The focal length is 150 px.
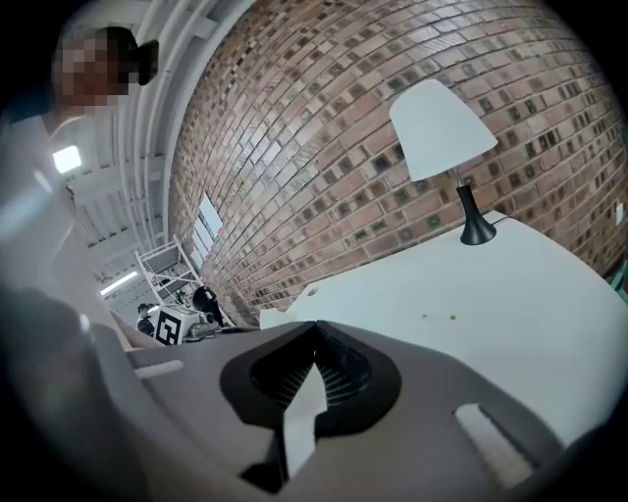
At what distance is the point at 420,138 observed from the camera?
8.06 inches

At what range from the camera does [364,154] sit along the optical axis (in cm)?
40.7

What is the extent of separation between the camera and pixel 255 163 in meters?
0.604

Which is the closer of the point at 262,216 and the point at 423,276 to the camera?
the point at 423,276

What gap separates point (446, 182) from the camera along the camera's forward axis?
325 millimetres

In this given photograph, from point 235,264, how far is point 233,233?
0.269 meters

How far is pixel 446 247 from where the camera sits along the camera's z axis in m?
0.315

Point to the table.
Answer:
[511, 293]

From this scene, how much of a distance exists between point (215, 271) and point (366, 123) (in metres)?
1.657

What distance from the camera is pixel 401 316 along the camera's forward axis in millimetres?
244

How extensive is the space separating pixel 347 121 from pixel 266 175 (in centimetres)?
40.0

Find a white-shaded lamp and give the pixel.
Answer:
(441,126)

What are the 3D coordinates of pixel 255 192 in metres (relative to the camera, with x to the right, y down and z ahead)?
(-0.291, -0.279, 0.675)

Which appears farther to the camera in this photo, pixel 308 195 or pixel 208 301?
pixel 208 301

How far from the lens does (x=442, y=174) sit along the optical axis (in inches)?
12.73

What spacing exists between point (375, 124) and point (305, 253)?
1.859 feet

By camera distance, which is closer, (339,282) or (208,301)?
(339,282)

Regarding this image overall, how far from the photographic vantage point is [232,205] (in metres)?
0.800

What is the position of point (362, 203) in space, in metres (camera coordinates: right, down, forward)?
(0.162, -0.155, 0.476)
